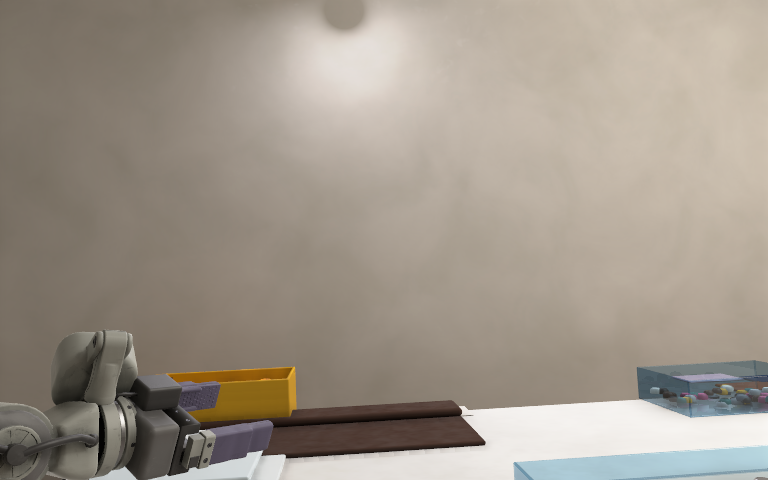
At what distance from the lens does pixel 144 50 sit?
2189mm

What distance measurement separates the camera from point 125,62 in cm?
218.0

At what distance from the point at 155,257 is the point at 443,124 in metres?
1.135

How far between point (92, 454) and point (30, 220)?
191.0 cm

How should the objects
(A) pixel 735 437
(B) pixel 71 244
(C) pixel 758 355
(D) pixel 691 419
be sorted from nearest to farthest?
1. (A) pixel 735 437
2. (D) pixel 691 419
3. (B) pixel 71 244
4. (C) pixel 758 355

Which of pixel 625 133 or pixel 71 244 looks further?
pixel 625 133

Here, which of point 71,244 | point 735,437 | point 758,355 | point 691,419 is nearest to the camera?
point 735,437

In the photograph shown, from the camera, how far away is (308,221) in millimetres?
2187

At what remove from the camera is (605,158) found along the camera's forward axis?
2291mm

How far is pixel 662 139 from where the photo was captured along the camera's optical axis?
231.4cm

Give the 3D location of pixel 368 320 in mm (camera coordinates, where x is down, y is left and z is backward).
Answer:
(287, 55, -2177)

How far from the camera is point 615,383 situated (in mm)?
2228

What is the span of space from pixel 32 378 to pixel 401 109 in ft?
5.203

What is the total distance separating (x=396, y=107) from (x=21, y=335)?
152.6 cm

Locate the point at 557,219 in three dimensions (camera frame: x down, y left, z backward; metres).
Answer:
(-0.076, -0.641, -2.259)

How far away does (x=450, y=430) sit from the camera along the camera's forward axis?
1.425 m

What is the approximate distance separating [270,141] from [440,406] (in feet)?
3.740

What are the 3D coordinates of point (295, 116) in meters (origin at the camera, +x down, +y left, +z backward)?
(-0.447, 0.321, -2.213)

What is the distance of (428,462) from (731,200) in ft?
5.744

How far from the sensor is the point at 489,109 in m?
2.271

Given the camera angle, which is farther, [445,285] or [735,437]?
[445,285]

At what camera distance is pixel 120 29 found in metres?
2.188

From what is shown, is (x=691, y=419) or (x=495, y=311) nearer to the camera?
(x=691, y=419)
